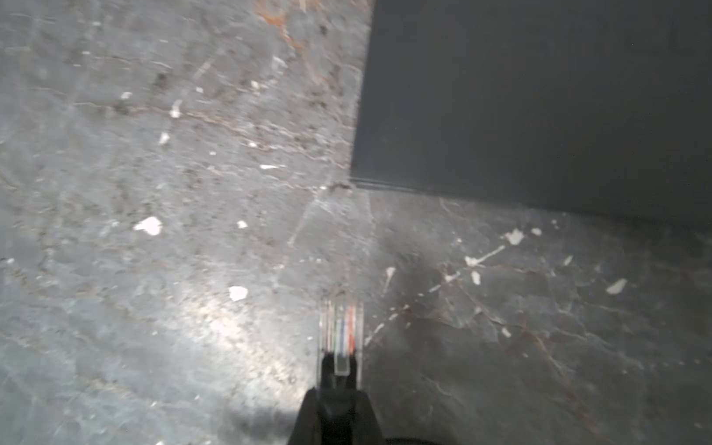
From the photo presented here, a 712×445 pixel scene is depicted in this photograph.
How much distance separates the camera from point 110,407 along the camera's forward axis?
12.3 centimetres

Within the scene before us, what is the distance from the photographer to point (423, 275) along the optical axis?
116mm

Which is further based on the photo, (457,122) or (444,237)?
(444,237)

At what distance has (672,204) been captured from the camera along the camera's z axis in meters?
0.088

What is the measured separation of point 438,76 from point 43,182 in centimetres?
18.8

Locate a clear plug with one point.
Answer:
(341, 332)

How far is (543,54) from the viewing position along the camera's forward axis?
0.096m

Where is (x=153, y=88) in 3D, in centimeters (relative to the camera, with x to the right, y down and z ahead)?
(-9.6, -5.9, 13.8)

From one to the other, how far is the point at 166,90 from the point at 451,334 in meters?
0.161

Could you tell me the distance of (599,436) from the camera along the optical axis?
0.344ft

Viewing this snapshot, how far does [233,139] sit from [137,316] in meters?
0.086

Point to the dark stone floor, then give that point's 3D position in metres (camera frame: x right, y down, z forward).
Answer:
[119,201], at (-0.112, -0.009, 0.133)

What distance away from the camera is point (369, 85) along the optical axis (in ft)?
0.330

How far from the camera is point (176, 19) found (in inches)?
5.51

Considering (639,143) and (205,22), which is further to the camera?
(205,22)

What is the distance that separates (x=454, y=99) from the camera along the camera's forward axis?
0.319 ft

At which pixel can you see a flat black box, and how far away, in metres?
[573,87], 0.094 metres

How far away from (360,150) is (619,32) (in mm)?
82

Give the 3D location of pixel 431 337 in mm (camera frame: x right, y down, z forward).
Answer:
(28, 42, 113)
